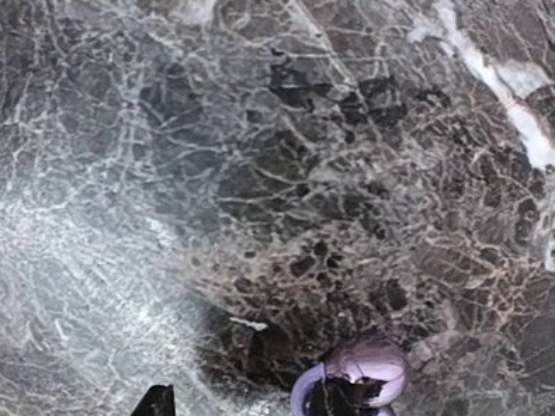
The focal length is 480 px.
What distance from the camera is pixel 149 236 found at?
0.357 feet

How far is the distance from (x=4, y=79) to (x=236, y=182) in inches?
2.56

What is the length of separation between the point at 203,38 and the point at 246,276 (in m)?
0.054

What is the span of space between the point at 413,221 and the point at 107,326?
0.078 metres

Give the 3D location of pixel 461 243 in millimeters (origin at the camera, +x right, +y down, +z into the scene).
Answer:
(42, 9, 105)

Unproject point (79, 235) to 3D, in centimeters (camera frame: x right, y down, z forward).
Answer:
(-4.8, 0.7, 11.0)

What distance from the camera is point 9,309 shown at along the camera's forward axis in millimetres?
115

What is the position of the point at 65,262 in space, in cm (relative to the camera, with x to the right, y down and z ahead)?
(-5.2, 1.4, 11.1)

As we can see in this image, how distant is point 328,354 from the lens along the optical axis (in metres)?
0.111

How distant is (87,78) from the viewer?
104 millimetres

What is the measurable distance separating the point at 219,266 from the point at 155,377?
0.116ft

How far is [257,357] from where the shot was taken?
112 millimetres

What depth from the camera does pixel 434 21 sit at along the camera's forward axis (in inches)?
3.82

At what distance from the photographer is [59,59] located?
4.06 inches

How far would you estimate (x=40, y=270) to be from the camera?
112mm

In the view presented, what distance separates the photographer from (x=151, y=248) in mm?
109

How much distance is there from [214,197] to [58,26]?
57 millimetres
